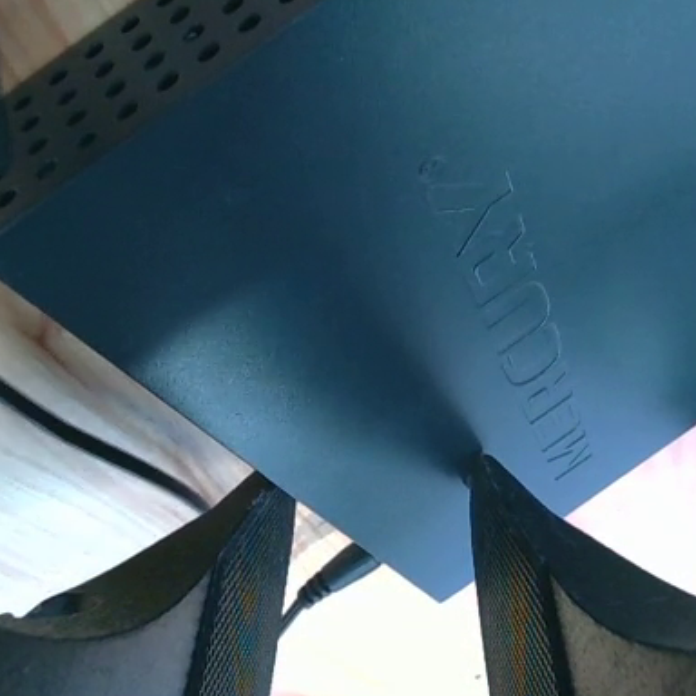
The left-right offset of the black plug at <330, 571> with respect to the end effector is 1.2 cm left.
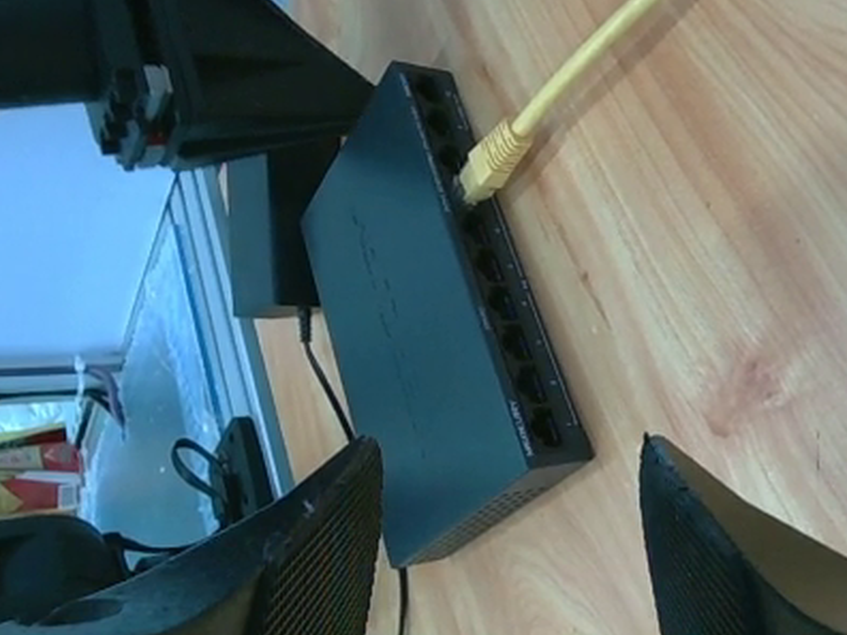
The left-right offset of the switch at <418, 311> with respect to the end effector is 3.4 cm left.
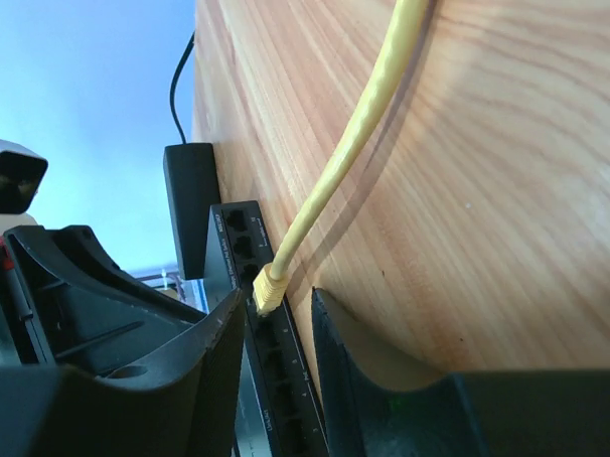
The left-right offset of the yellow plug at <267, 287> with respect to the end effector is 0.5 cm left.
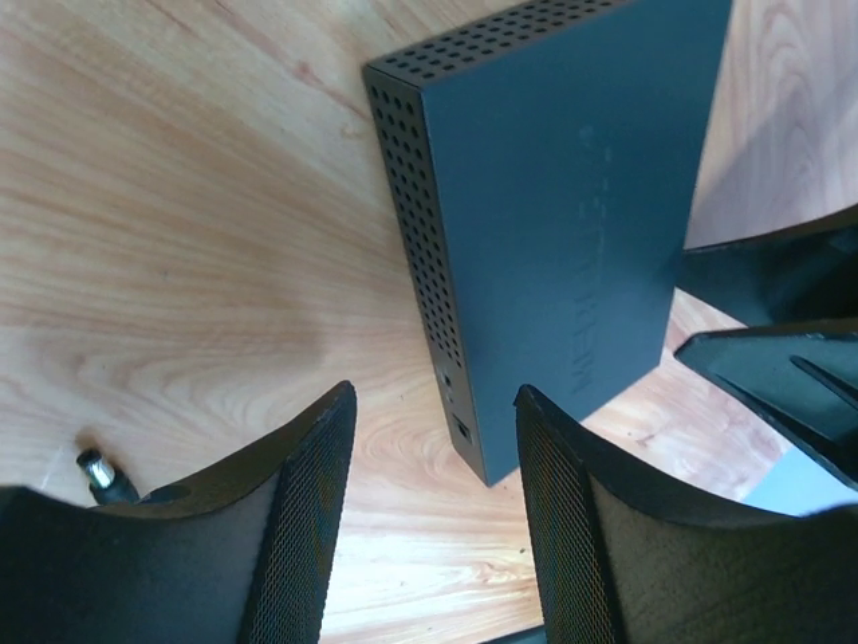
The left-right offset of the switch at <563, 200> with respect to the end effector is 3.5 cm right.
